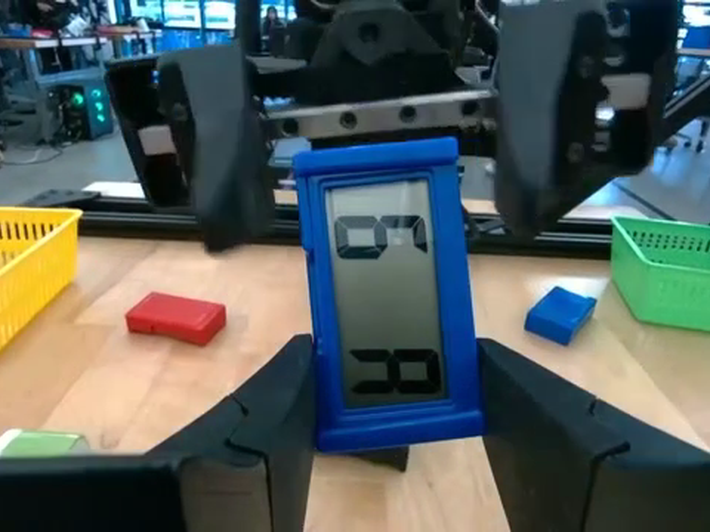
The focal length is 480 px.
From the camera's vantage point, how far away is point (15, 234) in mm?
395

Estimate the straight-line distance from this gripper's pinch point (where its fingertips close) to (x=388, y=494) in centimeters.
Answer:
15.2

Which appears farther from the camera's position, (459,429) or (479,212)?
(479,212)

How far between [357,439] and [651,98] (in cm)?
14.2

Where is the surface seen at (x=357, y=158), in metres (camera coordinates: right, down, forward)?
(0.000, -0.021, 0.096)

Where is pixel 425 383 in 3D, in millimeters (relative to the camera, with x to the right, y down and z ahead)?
(14, 24, 96)

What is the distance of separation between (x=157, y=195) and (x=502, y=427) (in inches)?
6.08

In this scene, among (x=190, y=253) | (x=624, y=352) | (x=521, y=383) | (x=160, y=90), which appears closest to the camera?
(x=521, y=383)

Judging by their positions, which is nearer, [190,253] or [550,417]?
[550,417]

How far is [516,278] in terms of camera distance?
1.465 ft

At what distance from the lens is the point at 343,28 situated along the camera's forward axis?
160mm

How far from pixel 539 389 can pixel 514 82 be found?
79mm

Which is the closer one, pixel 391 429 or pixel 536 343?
pixel 391 429

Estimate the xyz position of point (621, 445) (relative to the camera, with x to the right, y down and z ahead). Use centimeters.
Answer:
(3.4, 2.3, 6.1)

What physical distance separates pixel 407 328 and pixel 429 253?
1.6 centimetres

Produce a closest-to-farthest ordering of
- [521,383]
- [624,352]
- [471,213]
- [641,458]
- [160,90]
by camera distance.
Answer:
[641,458]
[521,383]
[160,90]
[624,352]
[471,213]

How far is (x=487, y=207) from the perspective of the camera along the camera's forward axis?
1.907 feet

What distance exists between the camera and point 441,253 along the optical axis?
3.81 inches

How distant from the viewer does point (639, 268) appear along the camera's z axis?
378 mm

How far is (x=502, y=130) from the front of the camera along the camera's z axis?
0.109 m

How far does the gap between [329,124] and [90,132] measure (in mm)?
4455

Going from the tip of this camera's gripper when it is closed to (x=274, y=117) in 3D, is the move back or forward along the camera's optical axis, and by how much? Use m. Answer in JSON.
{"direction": "forward", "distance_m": 0.052}

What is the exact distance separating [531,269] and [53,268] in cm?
41.3

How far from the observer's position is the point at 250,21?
2.914 ft

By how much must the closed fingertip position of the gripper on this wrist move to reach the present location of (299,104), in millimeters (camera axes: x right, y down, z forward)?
(-29, -78, 61)

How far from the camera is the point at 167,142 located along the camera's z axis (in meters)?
0.174

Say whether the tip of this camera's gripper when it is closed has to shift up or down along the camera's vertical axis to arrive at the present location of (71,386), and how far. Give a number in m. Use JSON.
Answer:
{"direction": "down", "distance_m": 0.053}
